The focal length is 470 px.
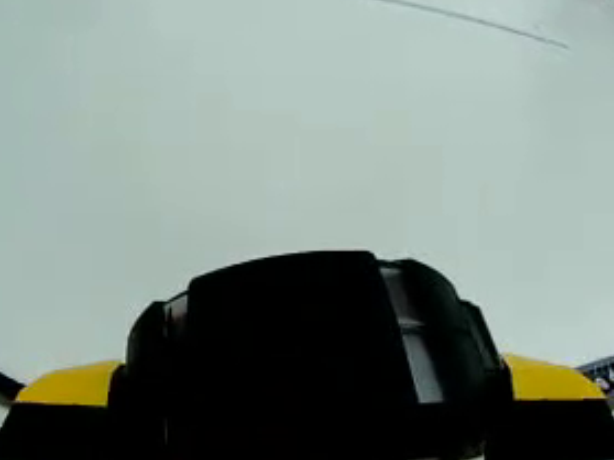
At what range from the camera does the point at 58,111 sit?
0.226 meters

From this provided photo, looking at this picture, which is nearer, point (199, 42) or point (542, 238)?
point (542, 238)

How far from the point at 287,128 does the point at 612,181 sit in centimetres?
25.6

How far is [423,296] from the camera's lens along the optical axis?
0.087 metres

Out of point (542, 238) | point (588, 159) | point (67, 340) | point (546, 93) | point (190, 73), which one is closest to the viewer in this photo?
point (67, 340)

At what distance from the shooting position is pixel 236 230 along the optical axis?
0.204 metres

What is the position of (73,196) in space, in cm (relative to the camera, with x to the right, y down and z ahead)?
(-10.6, -1.2, 19.3)

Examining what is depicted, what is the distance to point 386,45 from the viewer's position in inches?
14.25

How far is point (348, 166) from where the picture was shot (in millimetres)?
247

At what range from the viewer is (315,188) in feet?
0.759

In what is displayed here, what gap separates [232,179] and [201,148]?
0.084 ft

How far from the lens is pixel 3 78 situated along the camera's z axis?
233 mm

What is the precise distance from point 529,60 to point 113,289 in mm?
452

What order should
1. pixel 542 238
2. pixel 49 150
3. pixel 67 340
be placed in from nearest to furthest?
pixel 67 340 < pixel 49 150 < pixel 542 238

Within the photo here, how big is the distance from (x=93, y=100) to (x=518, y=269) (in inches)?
9.83

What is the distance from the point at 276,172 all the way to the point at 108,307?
10.8 cm

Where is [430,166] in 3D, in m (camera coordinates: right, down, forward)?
(0.072, -0.036, 0.263)

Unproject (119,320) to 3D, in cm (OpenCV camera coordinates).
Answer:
(-7.0, 3.6, 16.3)

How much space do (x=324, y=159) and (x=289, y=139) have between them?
2.3 centimetres

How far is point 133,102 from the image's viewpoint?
244 millimetres

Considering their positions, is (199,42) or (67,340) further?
(199,42)

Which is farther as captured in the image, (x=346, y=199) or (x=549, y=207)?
(x=549, y=207)

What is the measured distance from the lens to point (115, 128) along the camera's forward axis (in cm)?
22.7
